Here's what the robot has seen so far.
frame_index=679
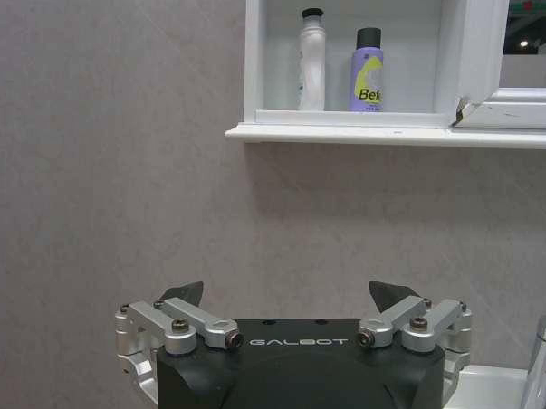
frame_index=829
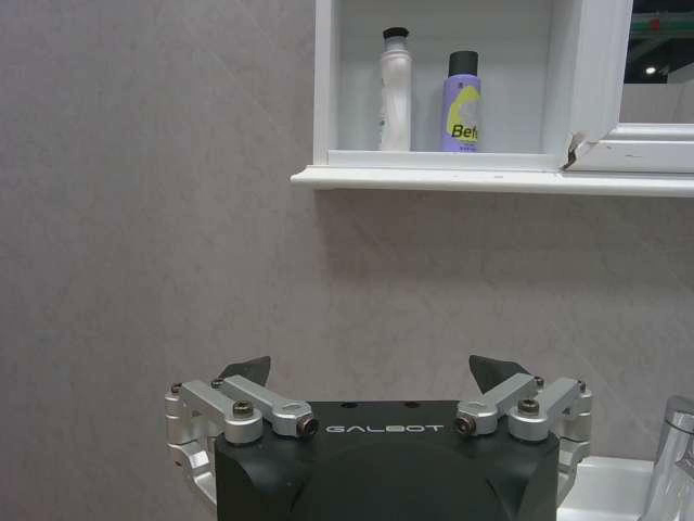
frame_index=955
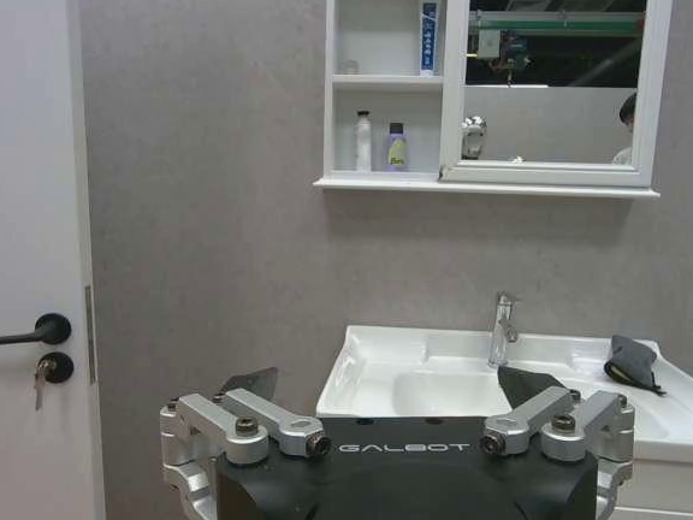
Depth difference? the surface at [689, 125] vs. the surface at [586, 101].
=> 11.9 cm.
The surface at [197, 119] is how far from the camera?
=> 93.2 cm.
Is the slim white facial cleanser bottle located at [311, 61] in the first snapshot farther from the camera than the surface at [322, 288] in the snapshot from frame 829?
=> No.
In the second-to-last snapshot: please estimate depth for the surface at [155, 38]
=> 59.5 cm.
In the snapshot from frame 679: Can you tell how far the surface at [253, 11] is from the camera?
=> 47.9 cm.
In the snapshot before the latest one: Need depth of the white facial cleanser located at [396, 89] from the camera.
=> 50.8 cm.
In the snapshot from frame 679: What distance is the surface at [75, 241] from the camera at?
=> 66.1 cm.
